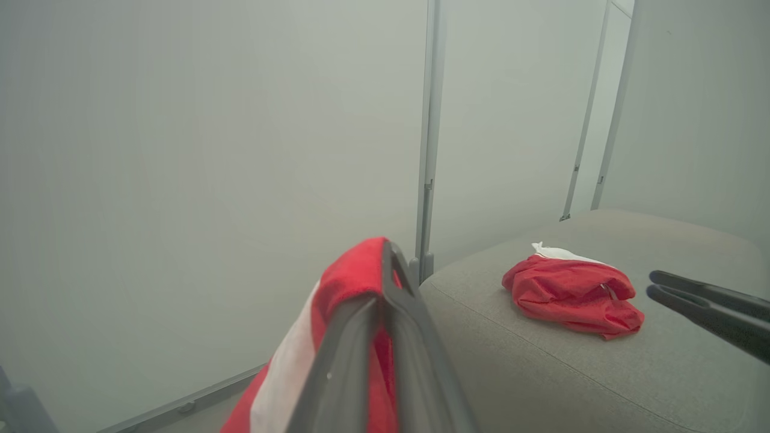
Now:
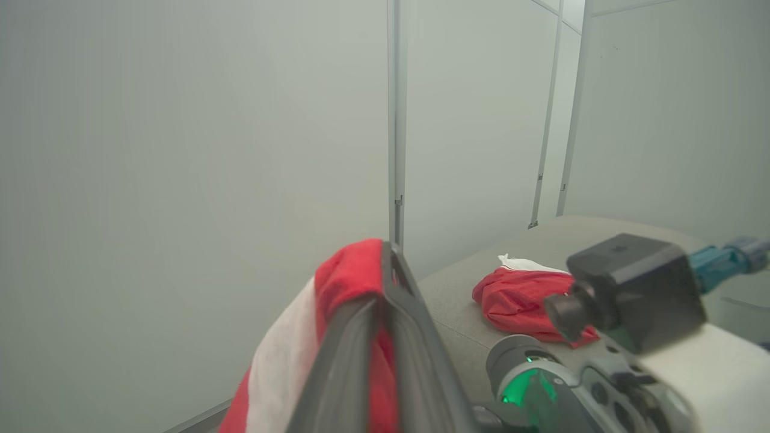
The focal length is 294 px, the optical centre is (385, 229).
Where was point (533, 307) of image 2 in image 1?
[567, 297]
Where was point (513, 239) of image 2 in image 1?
[545, 230]
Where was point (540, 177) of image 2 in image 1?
[576, 168]
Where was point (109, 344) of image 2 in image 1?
[152, 307]
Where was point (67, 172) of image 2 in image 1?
[118, 141]
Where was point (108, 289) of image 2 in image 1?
[153, 255]
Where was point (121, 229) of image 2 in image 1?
[166, 199]
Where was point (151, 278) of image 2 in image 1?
[192, 247]
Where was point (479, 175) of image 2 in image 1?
[512, 163]
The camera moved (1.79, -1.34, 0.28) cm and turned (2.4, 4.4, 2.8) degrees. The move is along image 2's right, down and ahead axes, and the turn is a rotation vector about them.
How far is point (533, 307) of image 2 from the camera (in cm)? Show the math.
In image 1: (567, 297)
Lens distortion: small
Without the rotation = (567, 297) rotated by (-2.4, -4.4, -2.8) degrees = (542, 299)
Disparity in x = 542 - 533 = 9 px, too small to triangulate
Depth by eye: about 48.3 cm
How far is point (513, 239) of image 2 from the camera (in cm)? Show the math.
In image 1: (545, 230)
Lens distortion: small
Without the rotation = (545, 230) rotated by (-2.4, -4.4, -2.8) degrees = (517, 235)
Disparity in x = 517 - 513 = 4 px, too small to triangulate
Depth by eye: about 96.2 cm
